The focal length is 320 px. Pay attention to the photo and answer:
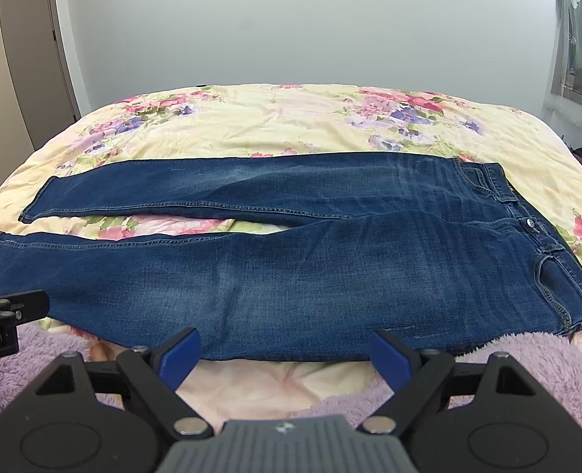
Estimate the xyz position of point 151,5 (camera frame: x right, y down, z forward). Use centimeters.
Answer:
(-106.3, -182.6, 184.3)

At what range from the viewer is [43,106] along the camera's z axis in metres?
1.991

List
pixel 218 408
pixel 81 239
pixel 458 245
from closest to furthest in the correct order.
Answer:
pixel 218 408
pixel 458 245
pixel 81 239

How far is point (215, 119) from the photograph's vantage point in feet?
2.638

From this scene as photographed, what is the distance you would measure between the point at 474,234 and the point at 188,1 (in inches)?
96.26

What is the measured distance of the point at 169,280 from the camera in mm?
374

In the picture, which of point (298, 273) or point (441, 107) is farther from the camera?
point (441, 107)

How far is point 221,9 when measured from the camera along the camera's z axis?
1817 millimetres

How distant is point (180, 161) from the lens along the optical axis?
2.057 feet

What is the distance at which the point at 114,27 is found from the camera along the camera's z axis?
1.987 m

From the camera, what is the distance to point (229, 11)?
5.983 feet

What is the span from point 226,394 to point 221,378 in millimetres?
18

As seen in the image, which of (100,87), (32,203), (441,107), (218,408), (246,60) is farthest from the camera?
(100,87)

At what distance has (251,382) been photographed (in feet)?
0.958

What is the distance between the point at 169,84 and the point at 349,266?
2546 mm

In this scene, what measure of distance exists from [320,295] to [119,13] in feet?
9.439

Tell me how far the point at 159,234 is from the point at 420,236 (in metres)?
0.358

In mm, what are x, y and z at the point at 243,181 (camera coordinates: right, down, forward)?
(-76, -89, 515)

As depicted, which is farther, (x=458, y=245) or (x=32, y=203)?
(x=32, y=203)

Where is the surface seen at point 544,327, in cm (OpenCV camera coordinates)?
(29.5, 9.8, 27.3)

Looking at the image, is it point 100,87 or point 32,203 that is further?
point 100,87

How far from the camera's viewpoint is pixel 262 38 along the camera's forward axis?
6.305ft

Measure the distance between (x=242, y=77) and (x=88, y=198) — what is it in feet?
6.377
